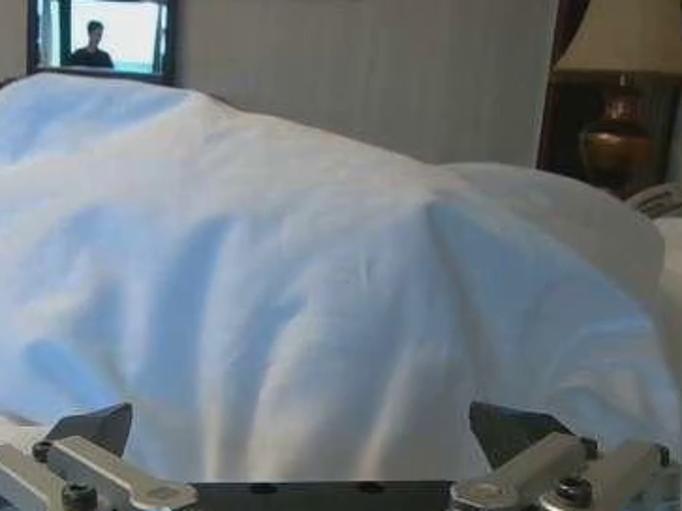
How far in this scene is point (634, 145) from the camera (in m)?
2.36

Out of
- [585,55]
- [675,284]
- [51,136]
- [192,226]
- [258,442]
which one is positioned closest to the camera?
[258,442]

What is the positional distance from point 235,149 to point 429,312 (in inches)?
4.15

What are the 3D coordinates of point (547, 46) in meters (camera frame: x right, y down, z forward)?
(0.973, -0.998, 3.618)

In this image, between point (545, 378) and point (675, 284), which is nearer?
point (545, 378)

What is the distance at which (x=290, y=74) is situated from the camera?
11.617ft

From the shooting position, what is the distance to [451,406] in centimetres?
24.9

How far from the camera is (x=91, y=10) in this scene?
336.1 centimetres

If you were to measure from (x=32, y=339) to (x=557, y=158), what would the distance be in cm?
353.2

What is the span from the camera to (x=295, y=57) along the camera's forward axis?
11.570ft

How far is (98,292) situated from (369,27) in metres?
3.45

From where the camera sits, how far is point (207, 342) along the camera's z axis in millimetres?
250

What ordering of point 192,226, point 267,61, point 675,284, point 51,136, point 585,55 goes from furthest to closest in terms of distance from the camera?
point 267,61
point 585,55
point 675,284
point 51,136
point 192,226

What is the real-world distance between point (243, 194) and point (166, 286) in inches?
1.76

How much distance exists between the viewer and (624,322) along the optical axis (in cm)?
30.8

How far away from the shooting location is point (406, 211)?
0.27 meters

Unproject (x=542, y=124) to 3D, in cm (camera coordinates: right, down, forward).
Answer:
(94.7, -62.3, 362.9)

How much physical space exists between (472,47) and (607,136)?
1364mm

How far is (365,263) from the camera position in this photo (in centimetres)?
25.3

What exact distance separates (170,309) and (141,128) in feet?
0.35

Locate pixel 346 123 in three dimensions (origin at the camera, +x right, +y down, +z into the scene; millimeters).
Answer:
(22, -644, 3612)

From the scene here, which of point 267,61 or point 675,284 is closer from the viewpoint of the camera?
point 675,284

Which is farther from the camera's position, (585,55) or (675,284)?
(585,55)
